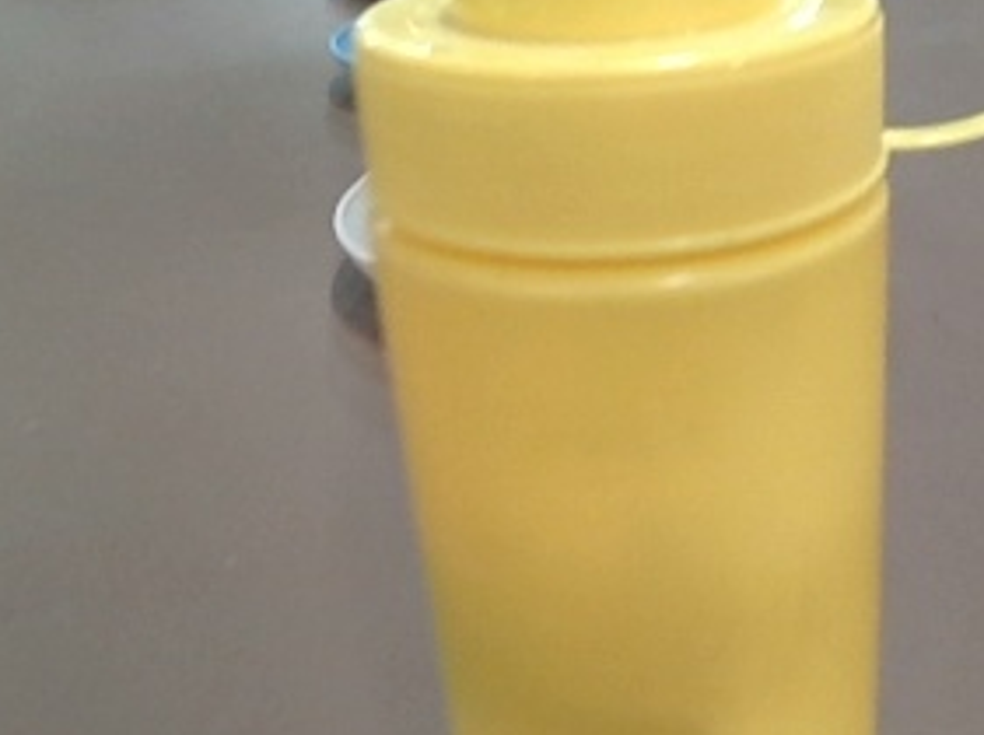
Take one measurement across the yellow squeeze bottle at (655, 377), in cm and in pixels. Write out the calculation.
True size ≈ 5.6 cm
Endpoints: (394, 384), (881, 371)
Size in the image = √((881 − 394)² + (384 − 371)²) = 487 px
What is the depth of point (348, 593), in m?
0.335
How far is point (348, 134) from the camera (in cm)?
68.7
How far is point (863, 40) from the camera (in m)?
0.141
